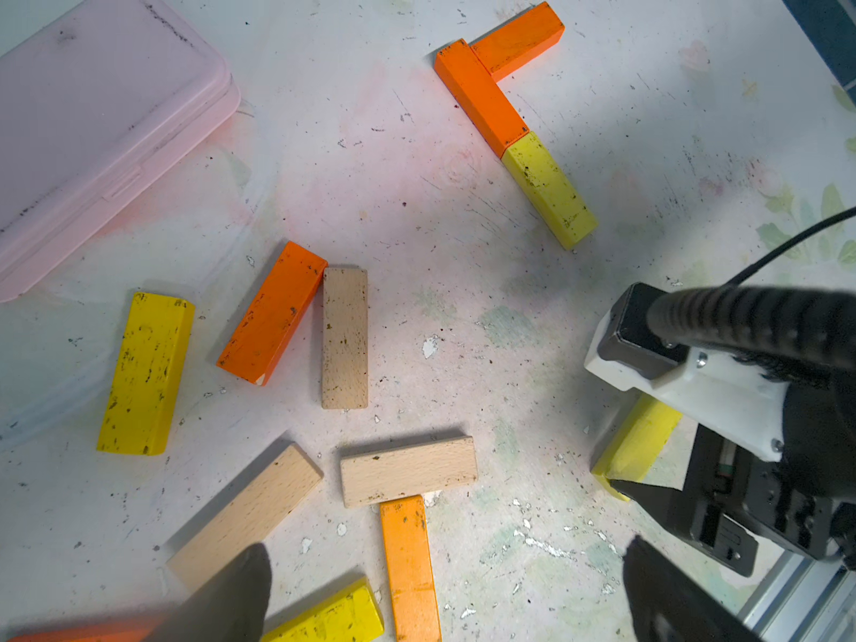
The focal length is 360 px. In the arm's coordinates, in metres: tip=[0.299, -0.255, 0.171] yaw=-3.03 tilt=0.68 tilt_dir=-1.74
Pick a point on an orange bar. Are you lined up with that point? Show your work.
Orange bar: at (534, 30)
Spot straight below the gripper: (399, 467)
Gap right in the image ≈ 0.104 m
Gap up in the image ≈ 0.324 m
Image right, in the arm's axes = (cos(yaw), sin(yaw)) = (cos(-3.03), sin(-3.03)) = (-0.994, -0.111)
Image up, in the arm's axes = (-sin(yaw), cos(yaw)) = (0.111, -0.994)
Move = gap right * image right + gap up * image up = 0.104 * (-0.994, -0.111) + 0.324 * (0.111, -0.994) = (-0.067, -0.334) m
Target = tip + move = (0.299, -0.255) + (-0.067, -0.334) = (0.232, -0.589) m
Length of the move = sqrt((-0.067)^2 + (-0.334)^2) = 0.341 m
Lined up (within 0.02 m)? 0.341 >= 0.02, so no
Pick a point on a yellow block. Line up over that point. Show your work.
Yellow block: at (153, 351)
Spot straight below the gripper: (399, 467)
Gap right in the image ≈ -0.148 m
Gap up in the image ≈ 0.067 m
Image right, in the arm's axes = (cos(yaw), sin(yaw)) = (cos(-3.03), sin(-3.03)) = (-0.994, -0.111)
Image up, in the arm's axes = (-sin(yaw), cos(yaw)) = (0.111, -0.994)
Move = gap right * image right + gap up * image up = -0.148 * (-0.994, -0.111) + 0.067 * (0.111, -0.994) = (0.155, -0.050) m
Target = tip + move = (0.299, -0.255) + (0.155, -0.050) = (0.454, -0.305) m
Length of the move = sqrt(0.155^2 + (-0.050)^2) = 0.163 m
Lined up already (within 0.02 m)? 0.163 >= 0.02, so no
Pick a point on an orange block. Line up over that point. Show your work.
Orange block: at (260, 339)
Spot straight below the gripper: (399, 467)
Gap right in the image ≈ -0.089 m
Gap up in the image ≈ 0.074 m
Image right, in the arm's axes = (cos(yaw), sin(yaw)) = (cos(-3.03), sin(-3.03)) = (-0.994, -0.111)
Image up, in the arm's axes = (-sin(yaw), cos(yaw)) = (0.111, -0.994)
Move = gap right * image right + gap up * image up = -0.089 * (-0.994, -0.111) + 0.074 * (0.111, -0.994) = (0.097, -0.064) m
Target = tip + move = (0.299, -0.255) + (0.097, -0.064) = (0.396, -0.319) m
Length of the move = sqrt(0.097^2 + (-0.064)^2) = 0.116 m
Lined up already (within 0.02 m)? 0.116 >= 0.02, so no
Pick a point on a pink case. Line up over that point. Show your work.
Pink case: at (85, 112)
Spot straight below the gripper: (399, 467)
Gap right in the image ≈ -0.187 m
Gap up in the image ≈ 0.193 m
Image right, in the arm's axes = (cos(yaw), sin(yaw)) = (cos(-3.03), sin(-3.03)) = (-0.994, -0.111)
Image up, in the arm's axes = (-sin(yaw), cos(yaw)) = (0.111, -0.994)
Move = gap right * image right + gap up * image up = -0.187 * (-0.994, -0.111) + 0.193 * (0.111, -0.994) = (0.207, -0.171) m
Target = tip + move = (0.299, -0.255) + (0.207, -0.171) = (0.506, -0.426) m
Length of the move = sqrt(0.207^2 + (-0.171)^2) = 0.268 m
Lined up already (within 0.02 m)? 0.268 >= 0.02, so no
